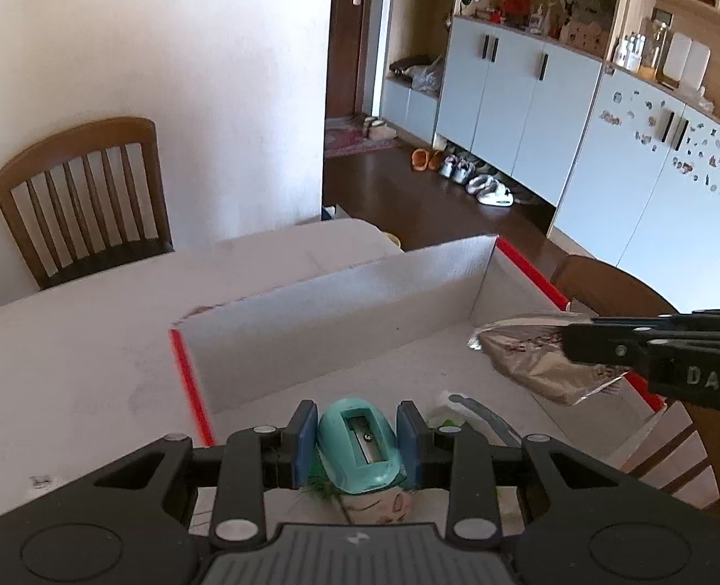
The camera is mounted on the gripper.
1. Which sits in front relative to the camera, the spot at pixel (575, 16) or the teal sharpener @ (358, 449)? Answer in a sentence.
From the camera's viewpoint, the closer of the spot at pixel (575, 16) and the teal sharpener @ (358, 449) is the teal sharpener @ (358, 449).
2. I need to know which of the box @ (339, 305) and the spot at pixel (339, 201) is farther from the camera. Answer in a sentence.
Comparing the box @ (339, 305) with the spot at pixel (339, 201), the object at greater depth is the spot at pixel (339, 201).
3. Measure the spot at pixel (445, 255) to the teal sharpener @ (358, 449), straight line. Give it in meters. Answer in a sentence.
The Euclidean distance from the spot at pixel (445, 255) to the teal sharpener @ (358, 449) measures 0.23 m.
